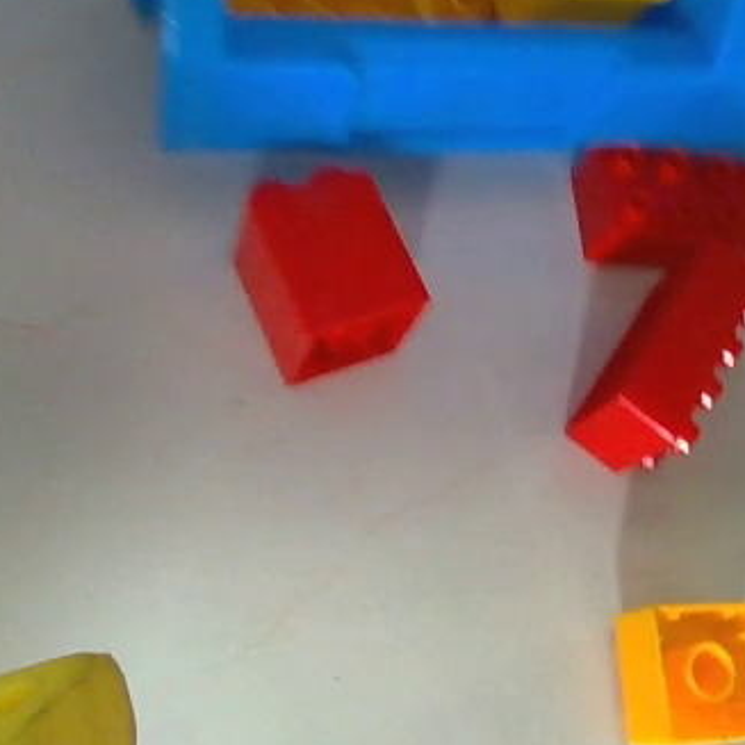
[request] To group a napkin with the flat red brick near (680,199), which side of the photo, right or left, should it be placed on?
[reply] right
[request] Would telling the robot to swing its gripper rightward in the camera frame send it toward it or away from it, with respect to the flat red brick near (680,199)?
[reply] toward it
